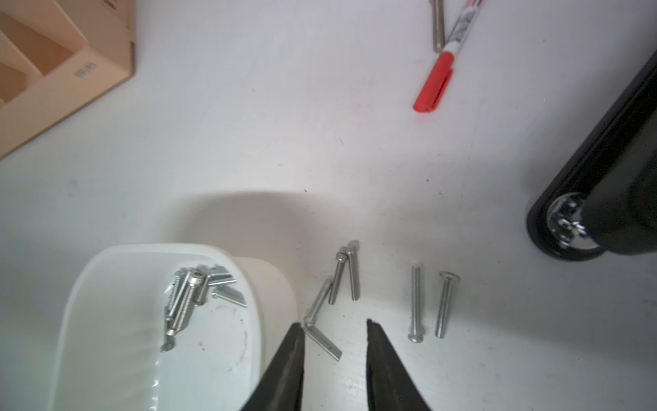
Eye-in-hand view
my fingertips and the screw at 416,336: how far apart? 7.9 cm
Moving forward 5.6 cm along where it's aimed, does the hand stay short of the red-and-white marker pen? True or false? true
In the wrist-mounted camera's frame, is an up or a down shift needed to point at the red-and-white marker pen? up
How far do the fingertips need to slide left or right to match up with the red-and-white marker pen? right: 7.2 cm
